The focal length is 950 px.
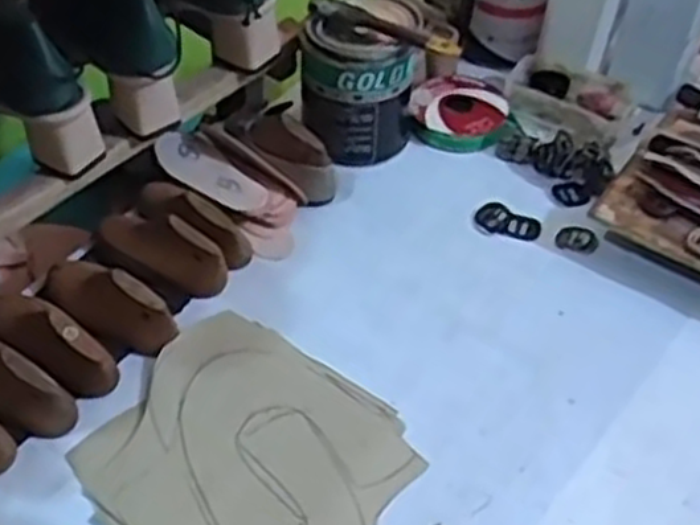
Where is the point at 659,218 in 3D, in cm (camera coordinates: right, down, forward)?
(26.7, -3.6, 85.2)

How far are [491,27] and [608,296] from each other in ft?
1.160

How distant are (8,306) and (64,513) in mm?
200

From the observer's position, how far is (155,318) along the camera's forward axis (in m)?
0.765

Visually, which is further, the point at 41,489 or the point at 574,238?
the point at 574,238

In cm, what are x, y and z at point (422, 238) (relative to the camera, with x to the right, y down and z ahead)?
(6.6, -2.1, 89.6)

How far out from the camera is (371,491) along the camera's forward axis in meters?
0.702

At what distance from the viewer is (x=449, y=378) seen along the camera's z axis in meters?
0.780

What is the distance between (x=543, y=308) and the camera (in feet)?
2.758

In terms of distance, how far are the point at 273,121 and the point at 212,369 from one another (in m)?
0.285

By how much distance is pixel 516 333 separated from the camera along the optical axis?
821 millimetres

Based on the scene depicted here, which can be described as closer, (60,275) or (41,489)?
(41,489)

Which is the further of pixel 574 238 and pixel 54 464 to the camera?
pixel 574 238

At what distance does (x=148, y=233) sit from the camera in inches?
32.50

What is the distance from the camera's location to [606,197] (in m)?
0.873

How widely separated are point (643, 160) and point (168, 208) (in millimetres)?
427

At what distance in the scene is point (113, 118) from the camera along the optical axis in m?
0.807

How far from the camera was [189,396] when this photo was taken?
2.449 ft

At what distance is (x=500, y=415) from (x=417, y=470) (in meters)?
0.085

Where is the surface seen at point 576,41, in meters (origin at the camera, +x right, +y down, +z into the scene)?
(0.227, -0.221, 1.003)

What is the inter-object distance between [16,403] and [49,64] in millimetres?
260
